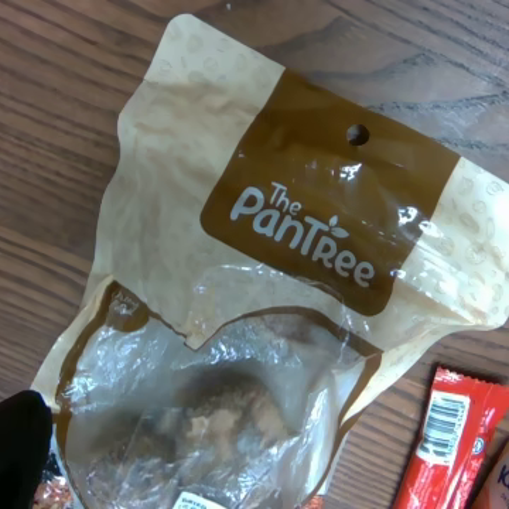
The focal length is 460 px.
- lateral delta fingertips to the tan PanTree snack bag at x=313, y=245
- right: 1.1cm
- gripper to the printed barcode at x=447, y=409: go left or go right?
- right
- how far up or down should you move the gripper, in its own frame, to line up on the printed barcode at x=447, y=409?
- down: 6.8cm
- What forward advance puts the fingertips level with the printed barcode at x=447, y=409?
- 7.1cm
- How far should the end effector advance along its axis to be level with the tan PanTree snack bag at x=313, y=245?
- 6.9cm
